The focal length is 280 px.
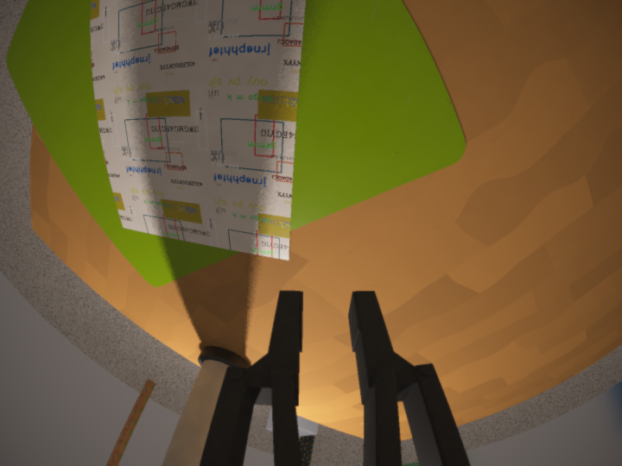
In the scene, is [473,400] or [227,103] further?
[473,400]

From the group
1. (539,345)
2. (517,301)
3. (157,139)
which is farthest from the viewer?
(539,345)

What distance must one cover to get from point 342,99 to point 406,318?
240 millimetres

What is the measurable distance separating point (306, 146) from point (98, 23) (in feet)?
0.781

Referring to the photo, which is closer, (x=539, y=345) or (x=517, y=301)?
(x=517, y=301)

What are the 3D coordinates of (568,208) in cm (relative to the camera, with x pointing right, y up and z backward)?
(24.5, 2.3, -18.7)

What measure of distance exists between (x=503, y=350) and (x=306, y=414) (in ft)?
1.388

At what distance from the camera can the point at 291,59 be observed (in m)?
0.170

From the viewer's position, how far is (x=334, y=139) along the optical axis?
0.654 ft

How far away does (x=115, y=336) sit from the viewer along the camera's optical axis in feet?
6.751

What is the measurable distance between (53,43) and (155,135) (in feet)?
0.628

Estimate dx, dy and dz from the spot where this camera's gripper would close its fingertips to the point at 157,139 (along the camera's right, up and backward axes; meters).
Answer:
(-0.145, 0.116, -0.097)

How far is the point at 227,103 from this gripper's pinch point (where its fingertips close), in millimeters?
166

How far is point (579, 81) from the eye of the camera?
127 millimetres

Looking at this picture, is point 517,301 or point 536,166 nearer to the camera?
point 536,166

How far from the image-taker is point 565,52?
11.9 cm

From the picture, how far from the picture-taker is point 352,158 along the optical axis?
20.5cm

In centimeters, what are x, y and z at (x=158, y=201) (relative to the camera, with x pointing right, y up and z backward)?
(-15.6, 3.2, -25.8)

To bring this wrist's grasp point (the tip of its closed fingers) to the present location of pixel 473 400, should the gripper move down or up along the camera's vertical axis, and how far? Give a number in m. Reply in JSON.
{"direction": "down", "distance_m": 0.294}

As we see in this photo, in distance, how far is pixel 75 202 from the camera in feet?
0.934

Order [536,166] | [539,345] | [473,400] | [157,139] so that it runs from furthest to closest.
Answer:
[473,400]
[539,345]
[157,139]
[536,166]

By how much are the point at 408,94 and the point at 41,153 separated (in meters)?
0.442

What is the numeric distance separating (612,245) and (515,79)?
0.245 meters

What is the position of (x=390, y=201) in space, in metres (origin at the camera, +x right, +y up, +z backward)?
(0.064, 0.026, -0.221)

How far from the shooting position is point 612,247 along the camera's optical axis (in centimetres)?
19.3

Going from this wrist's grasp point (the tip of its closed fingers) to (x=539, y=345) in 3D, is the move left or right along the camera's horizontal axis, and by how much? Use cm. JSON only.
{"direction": "right", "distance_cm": 33.7}

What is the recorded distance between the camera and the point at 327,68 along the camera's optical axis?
170 mm
